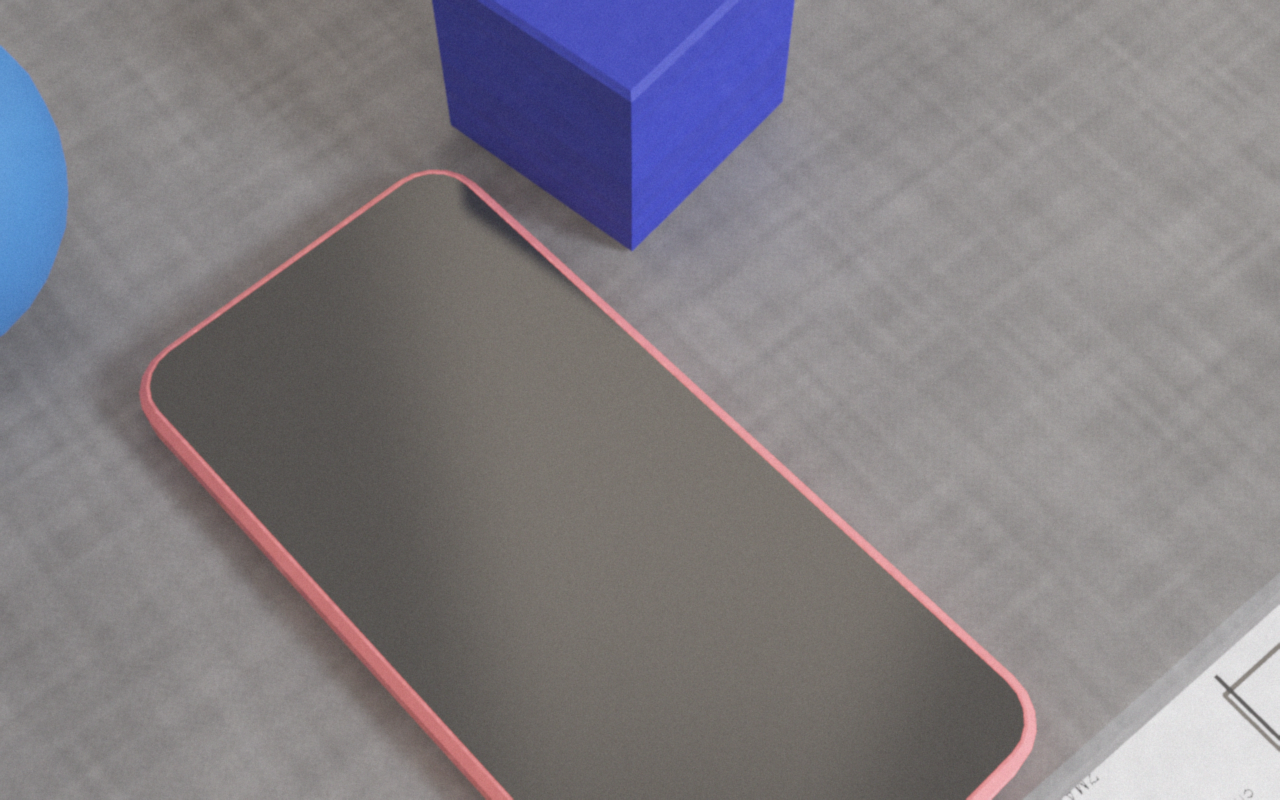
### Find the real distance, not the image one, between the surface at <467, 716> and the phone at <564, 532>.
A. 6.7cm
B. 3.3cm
B

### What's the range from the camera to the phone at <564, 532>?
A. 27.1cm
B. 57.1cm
A

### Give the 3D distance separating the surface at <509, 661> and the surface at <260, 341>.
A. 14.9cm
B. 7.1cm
B

